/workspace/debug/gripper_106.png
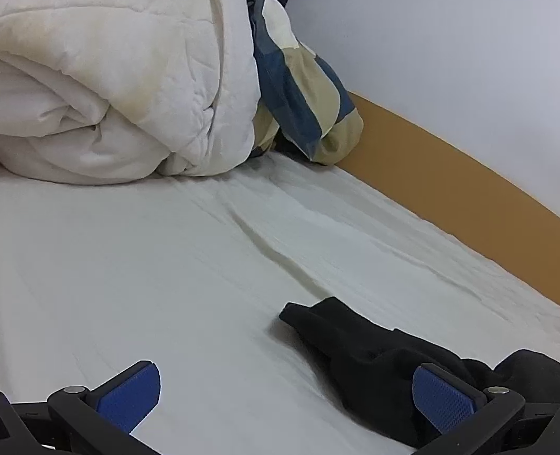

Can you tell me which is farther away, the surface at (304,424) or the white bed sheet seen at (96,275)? The white bed sheet seen at (96,275)
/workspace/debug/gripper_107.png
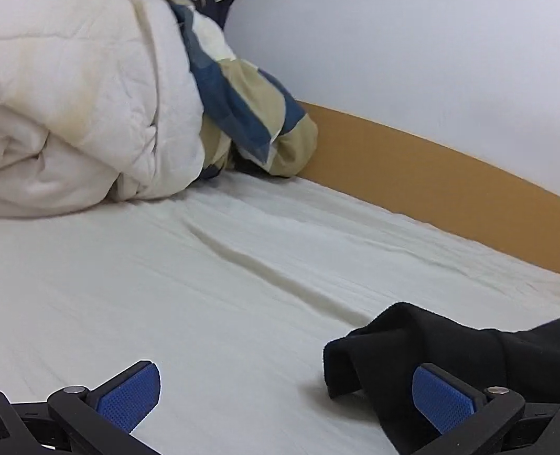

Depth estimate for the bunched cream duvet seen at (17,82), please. Approx. 307 mm
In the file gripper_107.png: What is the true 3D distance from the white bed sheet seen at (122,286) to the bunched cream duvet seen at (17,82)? Approx. 237 mm
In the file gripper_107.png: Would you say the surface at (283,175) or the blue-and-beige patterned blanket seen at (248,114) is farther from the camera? The surface at (283,175)
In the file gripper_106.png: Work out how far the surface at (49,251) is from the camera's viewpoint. Approx. 292 mm
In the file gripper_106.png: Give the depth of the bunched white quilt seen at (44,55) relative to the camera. Approx. 294 mm
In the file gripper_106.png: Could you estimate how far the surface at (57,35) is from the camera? Approx. 295 mm
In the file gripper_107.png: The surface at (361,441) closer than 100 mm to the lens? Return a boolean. False
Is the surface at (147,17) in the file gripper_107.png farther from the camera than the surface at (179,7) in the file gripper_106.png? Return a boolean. True
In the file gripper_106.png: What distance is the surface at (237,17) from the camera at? Approx. 531 mm
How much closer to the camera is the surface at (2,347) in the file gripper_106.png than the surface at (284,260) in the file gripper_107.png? 293 mm
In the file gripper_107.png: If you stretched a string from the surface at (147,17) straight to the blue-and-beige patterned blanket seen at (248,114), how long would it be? Approx. 234 mm
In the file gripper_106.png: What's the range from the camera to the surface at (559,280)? Approx. 911 mm
